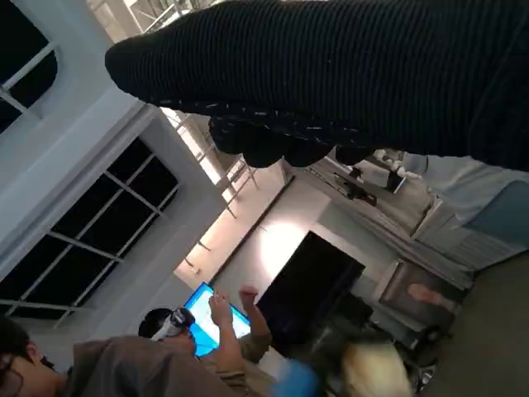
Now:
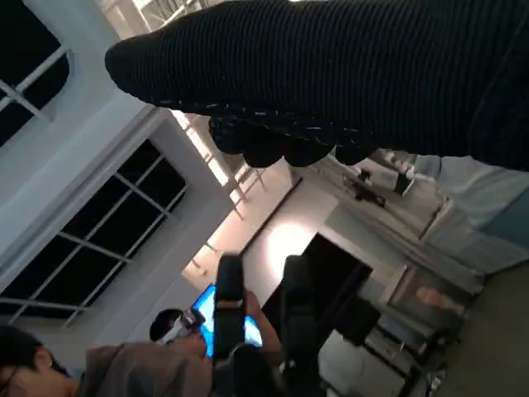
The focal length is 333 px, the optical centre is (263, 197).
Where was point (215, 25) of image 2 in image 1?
on the gripper
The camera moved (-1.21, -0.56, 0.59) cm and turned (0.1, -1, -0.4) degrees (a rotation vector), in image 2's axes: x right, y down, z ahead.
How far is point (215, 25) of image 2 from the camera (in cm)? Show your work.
In image 1: it moves with the camera, so can't triangulate
Estimated depth ≈ 6.8 cm
